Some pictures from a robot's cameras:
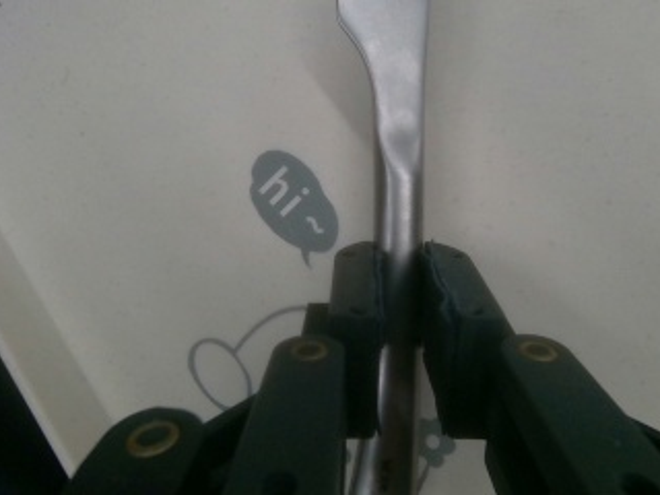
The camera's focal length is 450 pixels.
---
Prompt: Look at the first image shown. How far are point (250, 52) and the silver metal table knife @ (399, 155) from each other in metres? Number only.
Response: 0.072

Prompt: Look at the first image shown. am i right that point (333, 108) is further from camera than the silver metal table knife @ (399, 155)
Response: Yes.

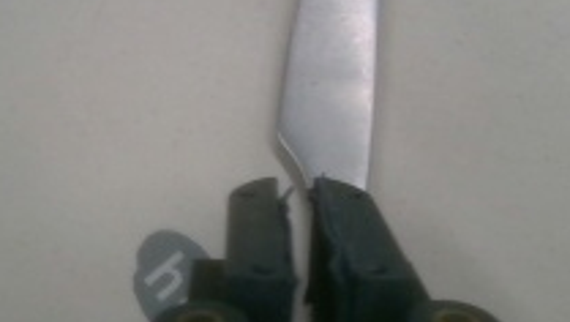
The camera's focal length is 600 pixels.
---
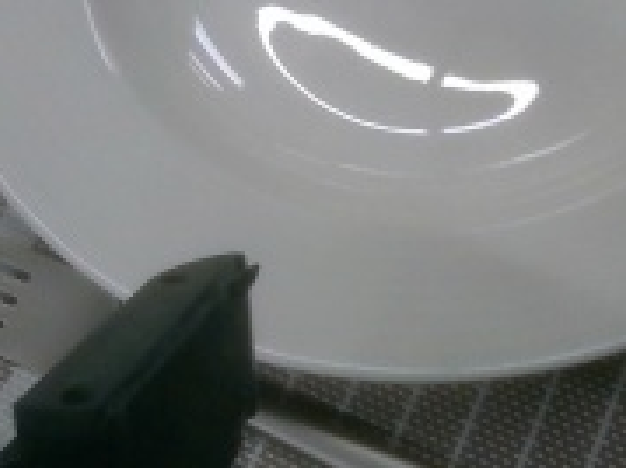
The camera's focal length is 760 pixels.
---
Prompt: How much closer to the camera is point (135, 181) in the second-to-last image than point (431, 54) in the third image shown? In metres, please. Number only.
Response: 0.035

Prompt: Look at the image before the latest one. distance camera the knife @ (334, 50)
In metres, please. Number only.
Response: 0.143

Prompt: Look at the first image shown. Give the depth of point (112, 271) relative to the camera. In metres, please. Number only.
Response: 0.134

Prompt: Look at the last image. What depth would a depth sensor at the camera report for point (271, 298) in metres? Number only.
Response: 0.137

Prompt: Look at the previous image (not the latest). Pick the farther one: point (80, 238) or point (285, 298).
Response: point (80, 238)

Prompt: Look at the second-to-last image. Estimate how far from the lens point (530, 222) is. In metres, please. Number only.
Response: 0.134

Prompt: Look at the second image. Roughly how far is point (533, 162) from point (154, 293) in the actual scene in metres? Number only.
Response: 0.090

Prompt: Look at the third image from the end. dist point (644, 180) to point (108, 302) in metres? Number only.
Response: 0.151

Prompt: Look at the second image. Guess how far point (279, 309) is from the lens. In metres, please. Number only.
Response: 0.075

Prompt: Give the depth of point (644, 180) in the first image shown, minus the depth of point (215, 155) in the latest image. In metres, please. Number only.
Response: -0.048

